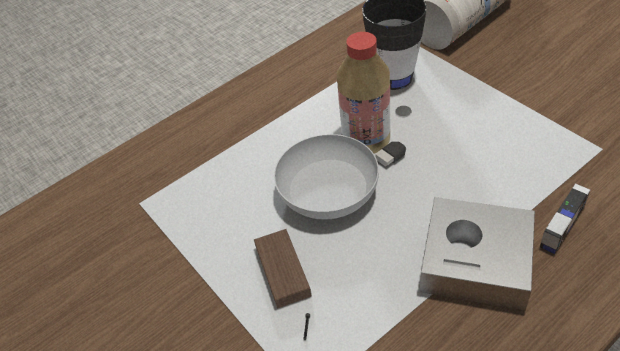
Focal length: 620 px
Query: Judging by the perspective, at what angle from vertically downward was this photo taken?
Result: approx. 43°
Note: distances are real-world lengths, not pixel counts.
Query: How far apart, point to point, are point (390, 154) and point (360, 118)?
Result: approx. 5.5 centimetres
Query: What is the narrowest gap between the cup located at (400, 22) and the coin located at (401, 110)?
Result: approx. 3.2 centimetres
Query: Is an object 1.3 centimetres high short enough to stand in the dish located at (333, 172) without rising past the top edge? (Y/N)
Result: Y
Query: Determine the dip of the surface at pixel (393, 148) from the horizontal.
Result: approx. 1°
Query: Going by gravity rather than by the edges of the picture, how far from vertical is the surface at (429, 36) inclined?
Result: approx. 0°
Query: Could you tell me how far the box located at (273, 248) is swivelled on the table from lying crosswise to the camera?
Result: approx. 71°
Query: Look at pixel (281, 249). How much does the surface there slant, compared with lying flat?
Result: approx. 0°
